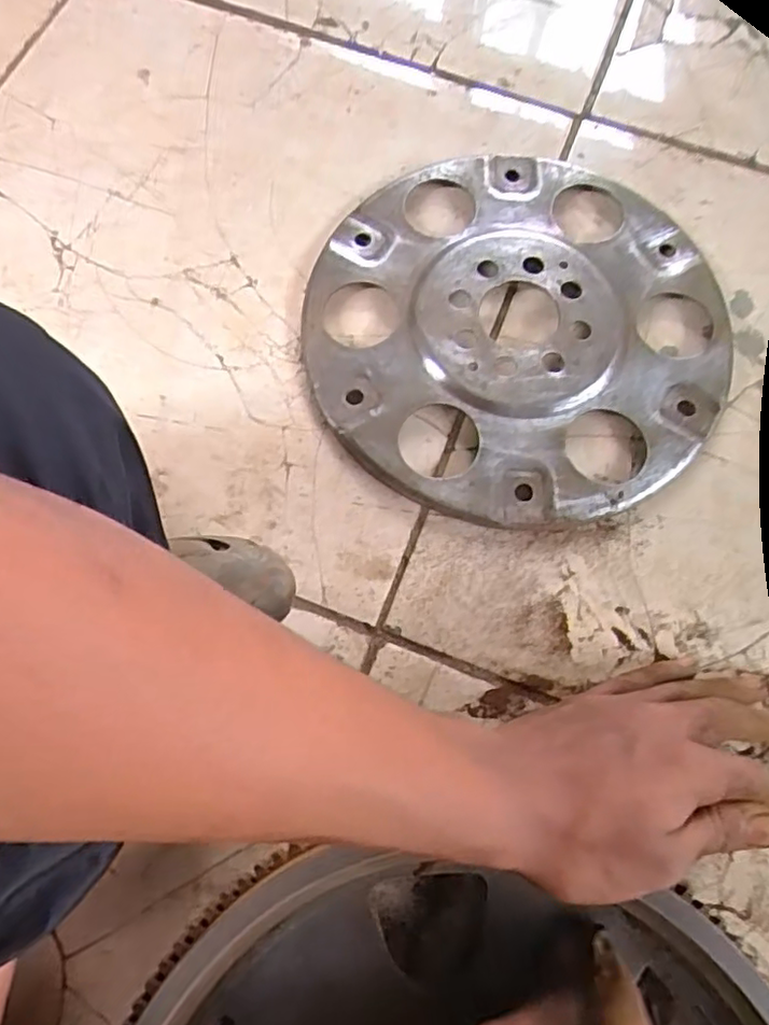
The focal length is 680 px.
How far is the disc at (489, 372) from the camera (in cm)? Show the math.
Edges: (301, 342), (733, 342)
Physical size: about 27.3 cm
Size in pixels = 733 - 301 = 432 px
Depth = focal length * physical size / size in pixels = 680 * 27.3 / 432 = 43.0 cm
